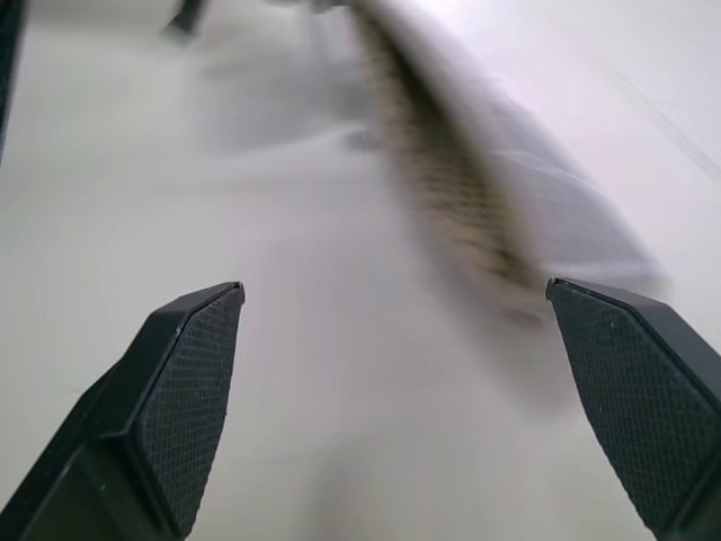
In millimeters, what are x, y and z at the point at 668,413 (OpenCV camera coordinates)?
(46, 21, 64)

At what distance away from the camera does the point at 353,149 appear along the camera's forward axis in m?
0.230

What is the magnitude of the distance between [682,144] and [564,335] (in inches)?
11.07

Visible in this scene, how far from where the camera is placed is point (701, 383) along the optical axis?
0.059 meters

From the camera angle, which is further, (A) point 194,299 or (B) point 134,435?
(A) point 194,299

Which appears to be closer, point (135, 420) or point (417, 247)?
point (135, 420)

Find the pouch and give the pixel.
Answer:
(473, 191)

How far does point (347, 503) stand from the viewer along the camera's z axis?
12.2cm

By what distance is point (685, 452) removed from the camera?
0.061 metres

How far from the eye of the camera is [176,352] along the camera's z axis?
0.218 ft

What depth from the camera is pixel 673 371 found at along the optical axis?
0.207 feet

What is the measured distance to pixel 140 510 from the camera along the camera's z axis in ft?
0.201

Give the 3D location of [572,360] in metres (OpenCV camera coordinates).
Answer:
(0.045, 0.019, 0.091)

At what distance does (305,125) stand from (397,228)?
82 mm

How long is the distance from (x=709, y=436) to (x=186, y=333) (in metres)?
0.075

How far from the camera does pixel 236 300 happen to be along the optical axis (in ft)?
0.322
